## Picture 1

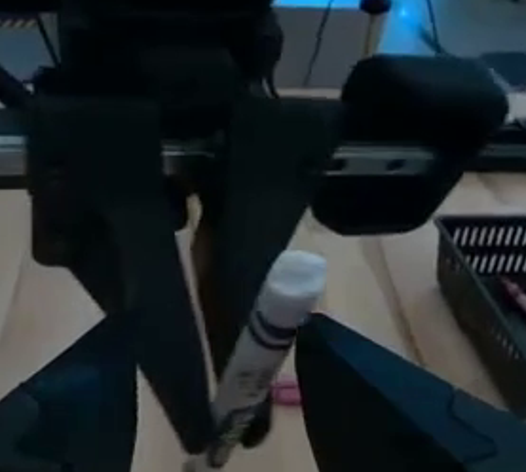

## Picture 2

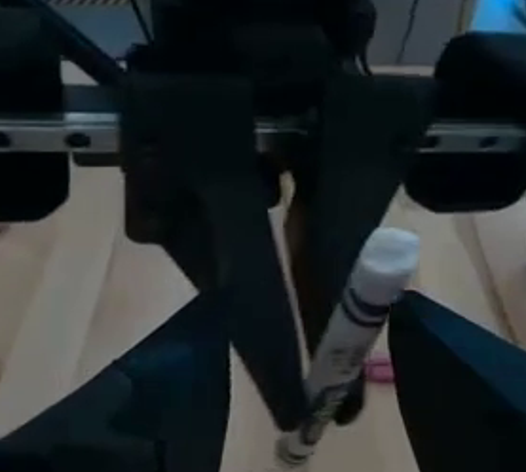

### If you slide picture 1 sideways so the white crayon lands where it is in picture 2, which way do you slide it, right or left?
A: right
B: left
A: right

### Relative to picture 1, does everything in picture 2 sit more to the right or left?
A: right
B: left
A: right

